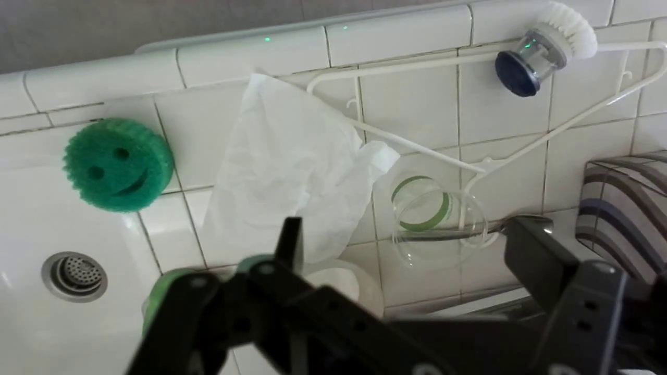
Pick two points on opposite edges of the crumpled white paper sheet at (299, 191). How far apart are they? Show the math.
True span: about 18.2 cm
Edge pixels: (222, 162), (362, 215)
Apparent span = sqrt((362 - 222)^2 + (215 - 162)^2) = 150 px
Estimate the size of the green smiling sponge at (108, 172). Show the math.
True span: about 10.2 cm
Edge pixels: (82, 199), (152, 130)
Apparent span = sqrt((152 - 82)^2 + (199 - 130)^2) = 98 px
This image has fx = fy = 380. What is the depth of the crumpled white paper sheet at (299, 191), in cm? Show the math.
Distance from the camera = focal length * true span / apparent span = 380 * 18.2 / 150 = 46.1 cm
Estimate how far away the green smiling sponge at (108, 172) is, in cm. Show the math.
Distance from the camera = focal length * true span / apparent span = 380 * 10.2 / 98 = 39.6 cm
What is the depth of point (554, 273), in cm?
12.7
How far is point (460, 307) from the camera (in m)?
0.53
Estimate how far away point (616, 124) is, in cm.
47.1
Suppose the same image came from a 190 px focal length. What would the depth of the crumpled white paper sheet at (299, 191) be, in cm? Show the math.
Distance from the camera = focal length * true span / apparent span = 190 * 18.2 / 150 = 23.1 cm
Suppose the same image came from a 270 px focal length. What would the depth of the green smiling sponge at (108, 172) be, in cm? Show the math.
Distance from the camera = focal length * true span / apparent span = 270 * 10.2 / 98 = 28.1 cm
